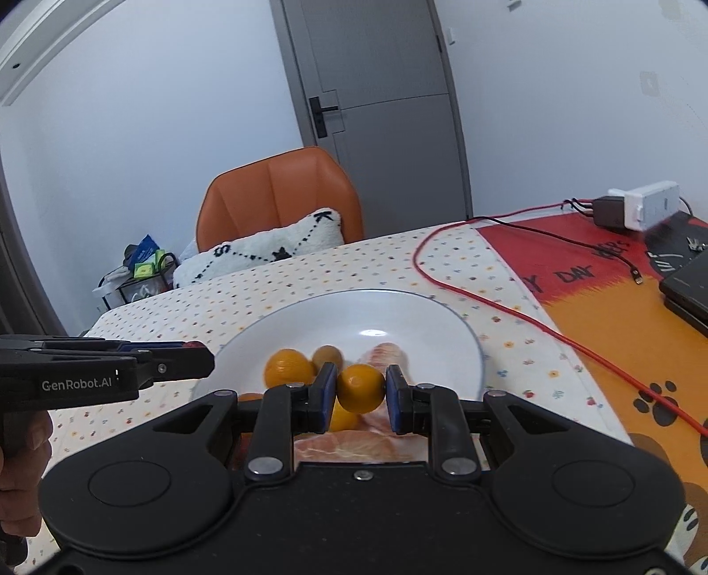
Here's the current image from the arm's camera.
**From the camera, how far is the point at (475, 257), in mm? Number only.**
401

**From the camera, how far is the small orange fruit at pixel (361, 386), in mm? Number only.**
122

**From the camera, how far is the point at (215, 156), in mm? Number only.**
1677

